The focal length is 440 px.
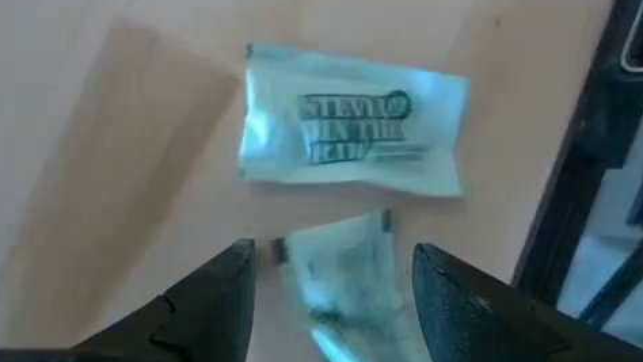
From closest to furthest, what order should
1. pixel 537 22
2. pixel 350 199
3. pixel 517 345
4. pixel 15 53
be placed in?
pixel 517 345, pixel 15 53, pixel 350 199, pixel 537 22

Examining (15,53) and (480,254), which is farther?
(480,254)

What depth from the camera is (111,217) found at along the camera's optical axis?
0.321 ft

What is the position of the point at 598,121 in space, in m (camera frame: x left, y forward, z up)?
(-0.091, 0.148, 0.020)

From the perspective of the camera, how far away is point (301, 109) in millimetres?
110

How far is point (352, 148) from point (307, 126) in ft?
0.04

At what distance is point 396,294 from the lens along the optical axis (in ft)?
0.40

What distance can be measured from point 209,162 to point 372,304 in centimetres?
5.6

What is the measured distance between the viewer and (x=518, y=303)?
7.6 cm

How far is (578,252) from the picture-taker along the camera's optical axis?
14.8cm

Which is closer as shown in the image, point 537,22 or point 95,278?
point 95,278

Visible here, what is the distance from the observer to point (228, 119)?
10.6 centimetres

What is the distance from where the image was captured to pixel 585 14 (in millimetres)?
146

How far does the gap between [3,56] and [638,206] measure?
0.18 m

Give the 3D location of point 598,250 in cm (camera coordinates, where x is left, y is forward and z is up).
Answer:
(-9.1, 14.8, -2.3)

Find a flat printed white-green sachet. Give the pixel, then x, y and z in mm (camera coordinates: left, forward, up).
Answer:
(354, 124), at (-8, 115, 15)

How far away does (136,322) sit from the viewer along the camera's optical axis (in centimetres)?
6.5
